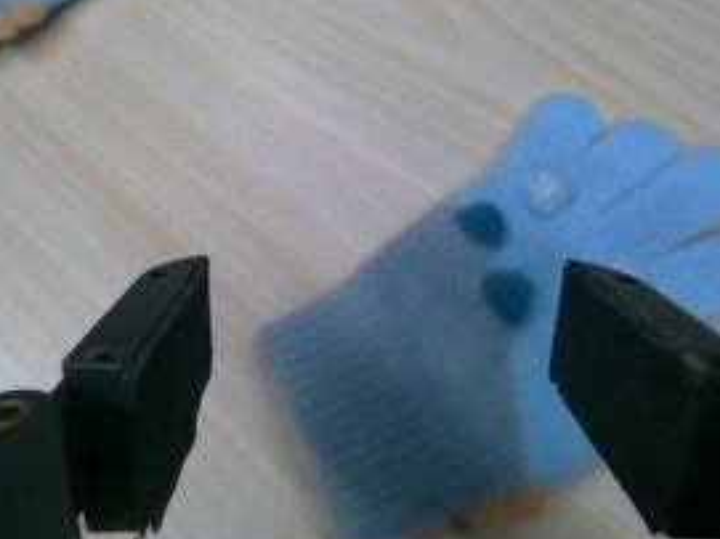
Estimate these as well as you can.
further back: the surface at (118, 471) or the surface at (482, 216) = surface at (482, 216)
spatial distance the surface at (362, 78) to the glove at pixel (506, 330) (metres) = 0.089
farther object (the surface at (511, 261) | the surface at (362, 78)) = surface at (362, 78)
